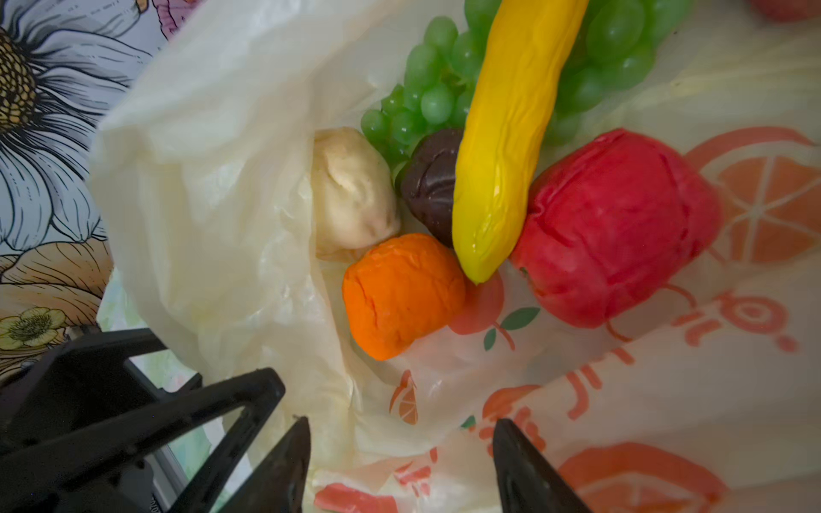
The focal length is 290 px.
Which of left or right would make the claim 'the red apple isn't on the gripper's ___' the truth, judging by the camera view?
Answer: left
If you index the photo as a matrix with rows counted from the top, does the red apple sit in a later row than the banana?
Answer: yes
